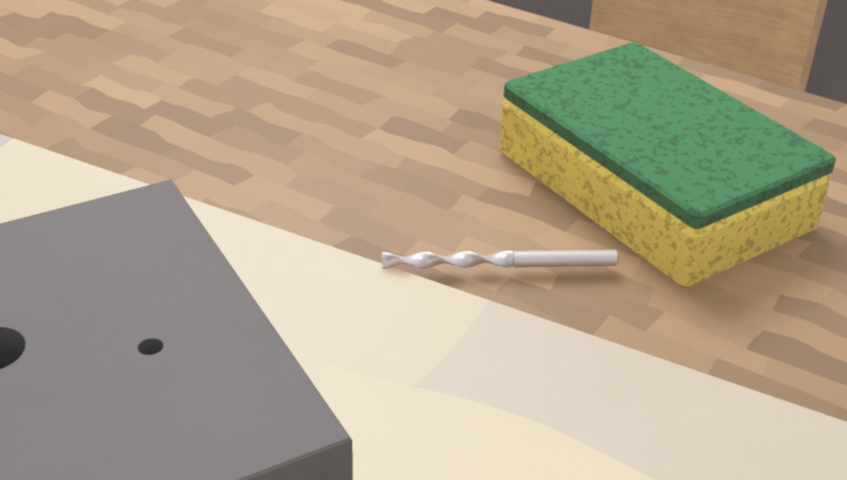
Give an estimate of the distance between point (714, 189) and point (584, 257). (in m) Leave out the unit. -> 0.041
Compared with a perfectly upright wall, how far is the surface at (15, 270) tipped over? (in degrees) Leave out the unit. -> 90
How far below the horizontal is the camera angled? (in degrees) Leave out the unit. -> 36
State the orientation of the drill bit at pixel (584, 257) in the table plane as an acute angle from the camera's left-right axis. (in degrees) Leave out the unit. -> 3
